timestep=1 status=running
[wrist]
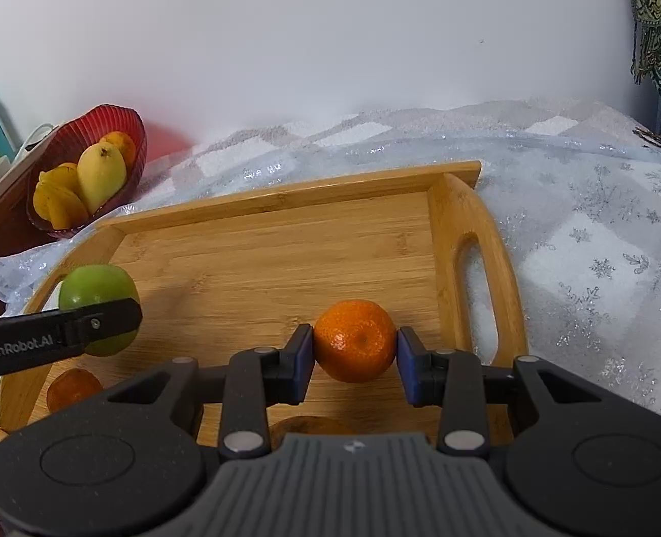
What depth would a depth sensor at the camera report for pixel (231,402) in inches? The camera is 2.9 in from pixel (231,402).
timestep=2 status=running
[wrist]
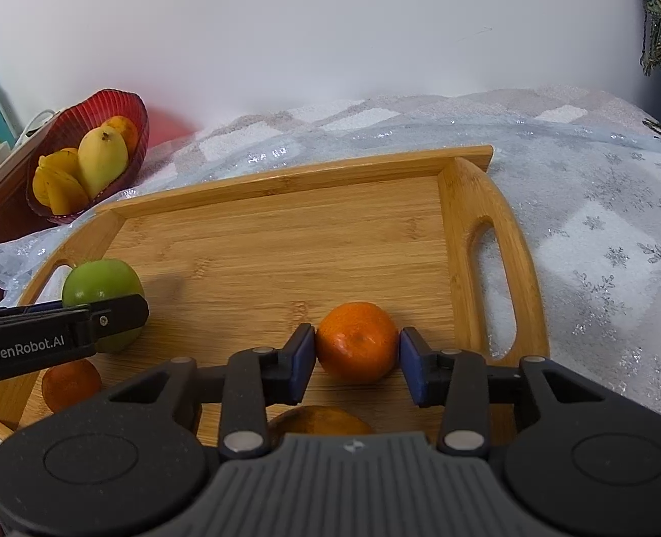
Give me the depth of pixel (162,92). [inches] It's about 20.2 in away.
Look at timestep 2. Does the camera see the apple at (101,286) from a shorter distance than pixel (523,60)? yes
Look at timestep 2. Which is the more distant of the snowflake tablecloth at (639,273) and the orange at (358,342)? The snowflake tablecloth.
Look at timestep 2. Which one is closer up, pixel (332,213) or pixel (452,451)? Pixel (452,451) sits closer.
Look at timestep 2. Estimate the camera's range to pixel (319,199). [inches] About 10.9 in from the camera.
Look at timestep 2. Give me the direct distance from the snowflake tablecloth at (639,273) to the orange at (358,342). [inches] Roughly 7.0 in.
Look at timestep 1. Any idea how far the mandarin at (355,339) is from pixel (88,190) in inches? The distance is about 16.7 in.
